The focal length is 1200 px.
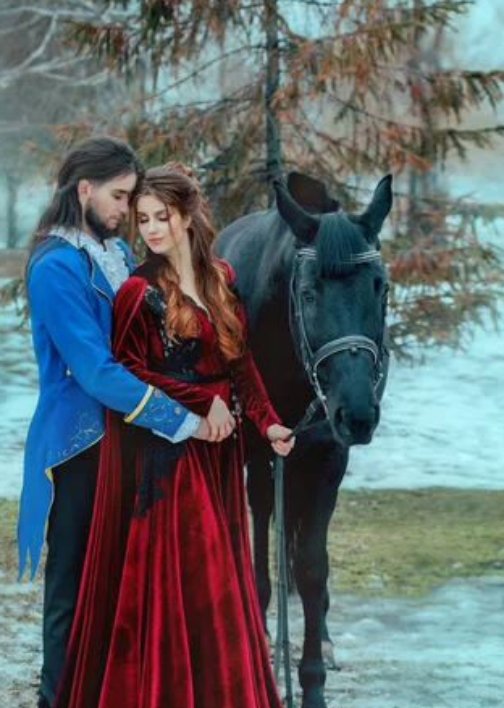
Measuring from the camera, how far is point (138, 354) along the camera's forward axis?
126 inches

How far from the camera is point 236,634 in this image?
128 inches

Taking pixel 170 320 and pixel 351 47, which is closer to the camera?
pixel 170 320

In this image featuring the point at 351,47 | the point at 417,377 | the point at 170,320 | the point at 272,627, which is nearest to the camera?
the point at 170,320

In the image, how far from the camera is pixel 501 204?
895 centimetres

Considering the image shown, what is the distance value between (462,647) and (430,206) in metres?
3.86

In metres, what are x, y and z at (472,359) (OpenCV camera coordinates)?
(2.82, 0.07, 15.32)

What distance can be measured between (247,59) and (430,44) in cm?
1010

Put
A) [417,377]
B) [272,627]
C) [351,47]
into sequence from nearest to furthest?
[272,627]
[351,47]
[417,377]

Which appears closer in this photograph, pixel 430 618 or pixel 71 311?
pixel 71 311

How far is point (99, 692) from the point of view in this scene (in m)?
3.24

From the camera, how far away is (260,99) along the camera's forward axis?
292 inches

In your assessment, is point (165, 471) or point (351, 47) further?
point (351, 47)

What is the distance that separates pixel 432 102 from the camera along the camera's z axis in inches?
295

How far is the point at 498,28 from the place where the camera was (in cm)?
1922

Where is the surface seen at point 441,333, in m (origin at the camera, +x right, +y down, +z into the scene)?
(1.25, -0.13, 7.91)

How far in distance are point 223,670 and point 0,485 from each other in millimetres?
6532

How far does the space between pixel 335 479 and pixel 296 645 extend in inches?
55.7

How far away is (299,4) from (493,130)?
1593 millimetres

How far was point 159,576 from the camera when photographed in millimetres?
3176

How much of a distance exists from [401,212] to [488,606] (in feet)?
9.49

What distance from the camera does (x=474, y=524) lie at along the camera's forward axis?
26.6ft

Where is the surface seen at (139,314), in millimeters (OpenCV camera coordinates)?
(-299, -105, 3176)
